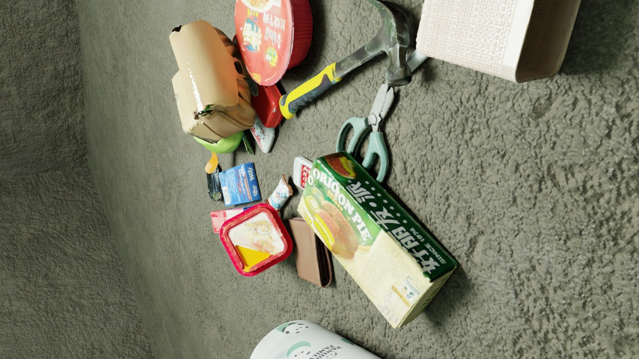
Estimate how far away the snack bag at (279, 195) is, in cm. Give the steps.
Endpoints: (285, 175), (267, 203)
Actual size ≈ 6.4 cm
Size in the image = √((285 − 267)² + (203 − 175)²) = 33 px
Focal length ≈ 460 px
Distance from the camera = focal length × actual size / size in the image = 460 × 6.4 / 33 = 89.2 cm
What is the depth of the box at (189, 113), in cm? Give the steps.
Endpoints: (173, 76), (216, 142)
Actual size ≈ 15.8 cm
Size in the image = √((216 − 173)² + (142 − 76)²) = 79 px
Distance from the camera = focal length × actual size / size in the image = 460 × 15.8 / 79 = 92.0 cm
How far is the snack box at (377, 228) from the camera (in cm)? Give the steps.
Endpoints: (309, 173), (433, 298)
Actual size ≈ 24.7 cm
Size in the image = √((433 − 309)² + (298 − 173)²) = 176 px
Distance from the camera = focal length × actual size / size in the image = 460 × 24.7 / 176 = 64.6 cm
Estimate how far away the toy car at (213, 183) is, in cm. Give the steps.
Endpoints: (218, 164), (219, 201)
Actual size ≈ 9.3 cm
Size in the image = √((219 − 218)² + (201 − 164)²) = 37 px
Distance from the camera = focal length × actual size / size in the image = 460 × 9.3 / 37 = 115.6 cm
